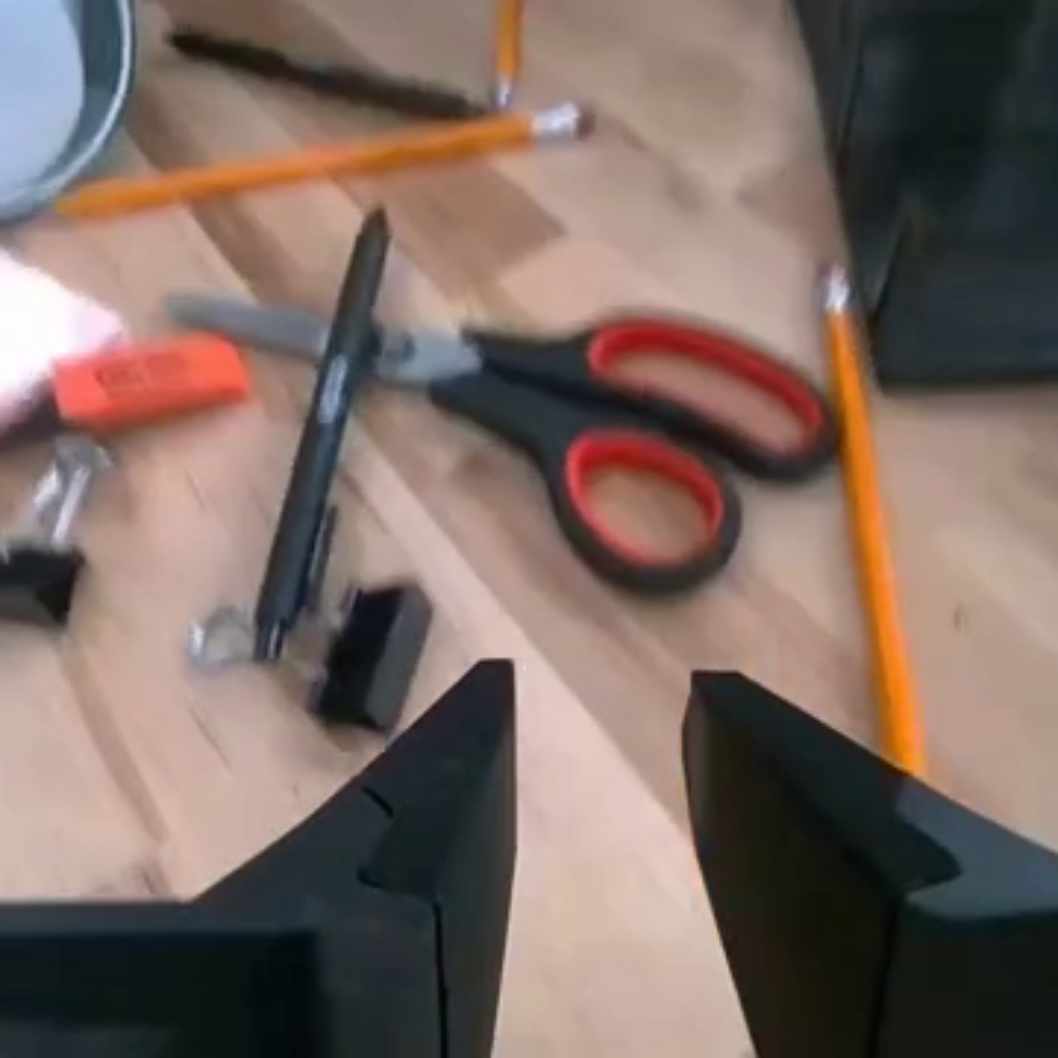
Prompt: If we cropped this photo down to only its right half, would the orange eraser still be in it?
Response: no

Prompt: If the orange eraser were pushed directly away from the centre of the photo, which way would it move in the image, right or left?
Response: left

